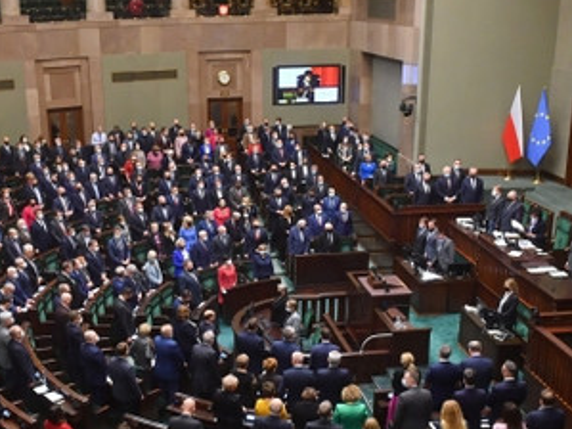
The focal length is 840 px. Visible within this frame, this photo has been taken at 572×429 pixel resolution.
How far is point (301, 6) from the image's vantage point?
25.6 meters

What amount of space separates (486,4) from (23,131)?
12165mm

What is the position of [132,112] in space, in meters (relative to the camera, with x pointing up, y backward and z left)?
(2.94, -24.25, 4.41)

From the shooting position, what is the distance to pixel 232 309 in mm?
12875

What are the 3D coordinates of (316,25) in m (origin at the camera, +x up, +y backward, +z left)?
(5.44, -25.14, -0.85)

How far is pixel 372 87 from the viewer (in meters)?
25.2

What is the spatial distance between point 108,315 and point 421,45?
11674mm

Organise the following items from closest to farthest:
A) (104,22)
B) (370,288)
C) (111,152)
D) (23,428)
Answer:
(23,428)
(370,288)
(111,152)
(104,22)

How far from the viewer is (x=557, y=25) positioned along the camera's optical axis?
20.1m

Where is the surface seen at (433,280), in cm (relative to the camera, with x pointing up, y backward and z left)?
(-102, -1316, -224)

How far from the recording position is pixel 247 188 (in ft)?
62.6

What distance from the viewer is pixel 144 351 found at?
9.56 metres

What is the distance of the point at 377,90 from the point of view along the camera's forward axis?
980 inches

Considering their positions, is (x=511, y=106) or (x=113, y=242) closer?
(x=113, y=242)

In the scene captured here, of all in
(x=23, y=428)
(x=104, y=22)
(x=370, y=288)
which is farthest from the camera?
(x=104, y=22)

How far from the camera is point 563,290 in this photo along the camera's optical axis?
11811mm

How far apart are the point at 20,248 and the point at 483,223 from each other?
7.89 m

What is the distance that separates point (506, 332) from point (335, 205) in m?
5.38

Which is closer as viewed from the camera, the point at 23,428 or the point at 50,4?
the point at 23,428

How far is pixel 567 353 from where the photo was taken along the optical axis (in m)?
9.52

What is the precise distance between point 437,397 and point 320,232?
19.7 ft

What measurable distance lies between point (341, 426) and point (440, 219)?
8.42m

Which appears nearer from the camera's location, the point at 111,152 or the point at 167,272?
the point at 167,272
